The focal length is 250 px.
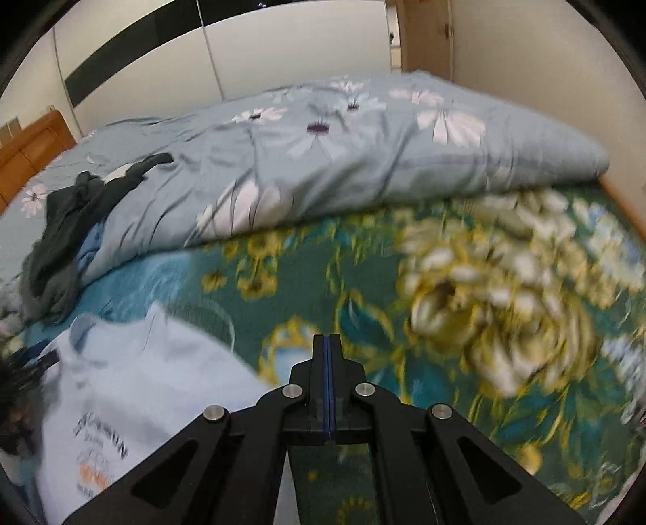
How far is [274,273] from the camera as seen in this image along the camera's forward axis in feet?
0.775

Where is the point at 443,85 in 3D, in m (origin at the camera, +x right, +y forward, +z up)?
(0.408, 0.568, 0.650)

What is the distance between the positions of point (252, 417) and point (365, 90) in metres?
0.793

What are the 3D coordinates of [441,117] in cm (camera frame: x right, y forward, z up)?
(17.2, 27.4, 23.4)

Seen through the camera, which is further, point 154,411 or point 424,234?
point 424,234

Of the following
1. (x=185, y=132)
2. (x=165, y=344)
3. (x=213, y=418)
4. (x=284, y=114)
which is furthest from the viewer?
(x=185, y=132)

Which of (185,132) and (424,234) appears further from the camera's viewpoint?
(185,132)

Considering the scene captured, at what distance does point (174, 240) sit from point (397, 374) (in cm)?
29.4

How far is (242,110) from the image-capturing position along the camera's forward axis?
25.70 inches

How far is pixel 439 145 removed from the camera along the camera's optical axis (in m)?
0.245

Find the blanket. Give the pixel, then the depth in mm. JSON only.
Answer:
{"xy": [444, 283], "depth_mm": 198}

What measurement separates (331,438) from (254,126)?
1.585ft

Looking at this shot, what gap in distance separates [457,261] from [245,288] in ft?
0.671

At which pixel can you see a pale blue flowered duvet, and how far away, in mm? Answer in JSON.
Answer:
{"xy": [363, 162], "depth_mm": 243}

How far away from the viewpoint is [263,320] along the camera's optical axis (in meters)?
0.207

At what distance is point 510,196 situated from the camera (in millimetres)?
258

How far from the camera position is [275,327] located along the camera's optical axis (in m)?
0.201

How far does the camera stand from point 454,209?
253 mm

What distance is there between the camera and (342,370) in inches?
3.66
